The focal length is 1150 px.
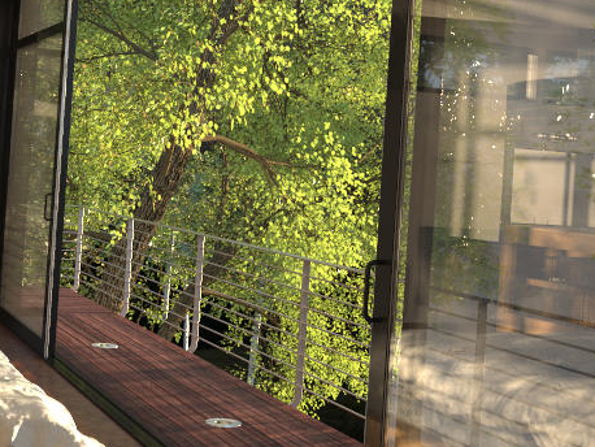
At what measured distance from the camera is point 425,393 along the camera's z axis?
2.93m

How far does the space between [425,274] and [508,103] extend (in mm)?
530

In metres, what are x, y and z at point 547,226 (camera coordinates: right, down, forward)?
(0.53, 0.01, 2.50)

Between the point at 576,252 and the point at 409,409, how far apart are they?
77 cm

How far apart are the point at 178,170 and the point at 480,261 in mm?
9875

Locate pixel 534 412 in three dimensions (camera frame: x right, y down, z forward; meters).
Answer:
(0.50, 0.40, 2.52)

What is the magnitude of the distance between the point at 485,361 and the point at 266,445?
2.61 metres

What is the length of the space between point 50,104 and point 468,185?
15.7ft

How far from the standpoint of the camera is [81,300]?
974cm

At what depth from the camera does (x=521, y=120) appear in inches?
102

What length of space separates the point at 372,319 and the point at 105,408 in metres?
2.79

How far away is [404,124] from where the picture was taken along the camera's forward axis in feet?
10.1

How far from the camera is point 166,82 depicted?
10.6m

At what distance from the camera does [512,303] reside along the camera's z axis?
260 cm

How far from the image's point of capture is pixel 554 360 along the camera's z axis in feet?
8.09

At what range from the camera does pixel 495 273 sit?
2.67 m

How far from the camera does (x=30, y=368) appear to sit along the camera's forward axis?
6566 mm

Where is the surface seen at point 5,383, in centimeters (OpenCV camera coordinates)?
(-79, 43, 310)
